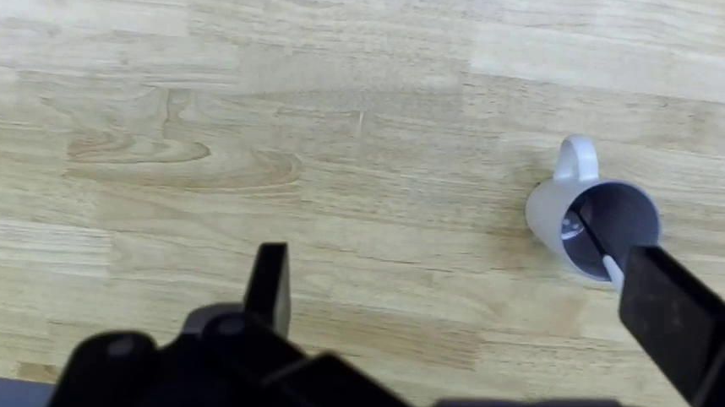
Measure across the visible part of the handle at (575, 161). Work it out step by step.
Real size ~ 3.8 cm
Opposite edges: (575, 135), (575, 179)
Apparent size = 179 - 135 = 44 px
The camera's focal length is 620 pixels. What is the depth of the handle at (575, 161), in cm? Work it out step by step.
Depth = focal length * real size / apparent size = 620 * 3.8 / 44 = 53.5 cm
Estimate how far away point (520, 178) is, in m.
0.628
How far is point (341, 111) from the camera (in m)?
0.623
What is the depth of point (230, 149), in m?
0.629
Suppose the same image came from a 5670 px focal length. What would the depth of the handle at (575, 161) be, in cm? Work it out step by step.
Depth = focal length * real size / apparent size = 5670 * 3.8 / 44 = 489.7 cm
